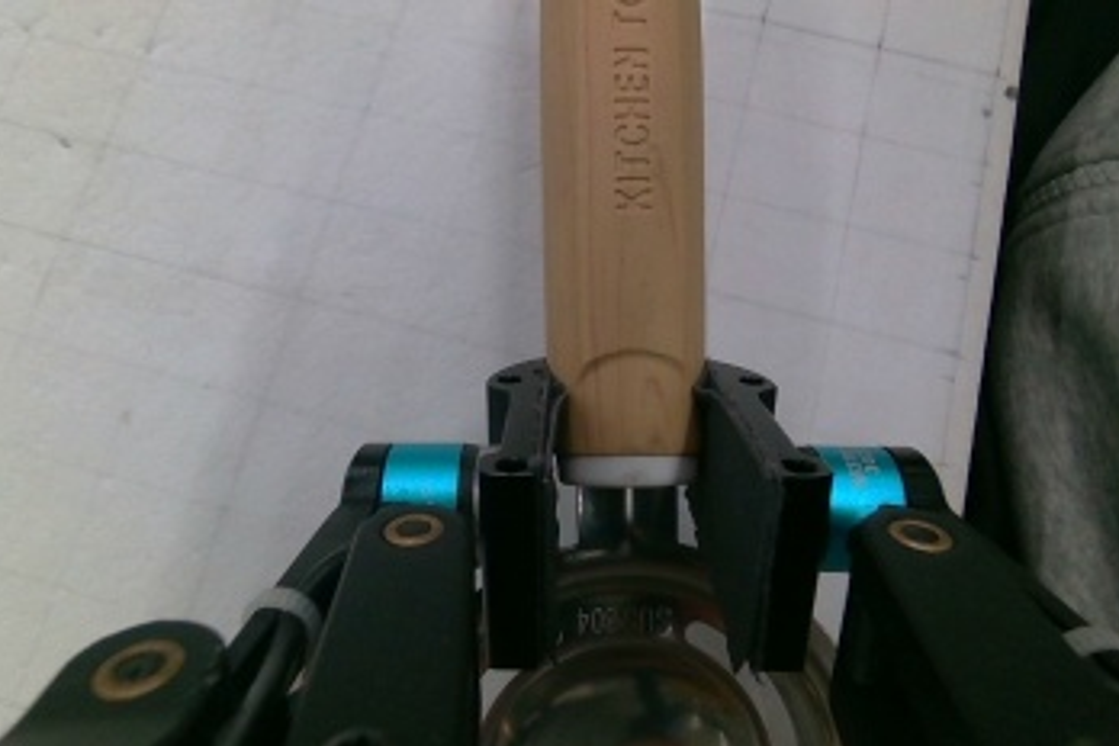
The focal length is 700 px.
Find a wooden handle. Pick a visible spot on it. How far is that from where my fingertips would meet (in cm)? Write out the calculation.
Where the fingertips would meet: pixel (615, 431), depth ~ 11.4 cm
Wooden handle: pixel (618, 43), depth ~ 9.3 cm
Ahead = object depth - fingertip depth = 9.3 - 11.4 = -2.1 cm
Right of the fingertips ~ -0.1 cm
Down from the fingertips ~ -5.3 cm
Distance = sqrt(ahead**2 + right**2 + down**2) = sqrt((-2.1)**2 + (-0.1)**2 + (-5.3)**2) = 5.7 cm
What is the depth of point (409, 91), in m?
0.138
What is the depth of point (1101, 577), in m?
0.168
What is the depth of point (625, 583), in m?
0.087
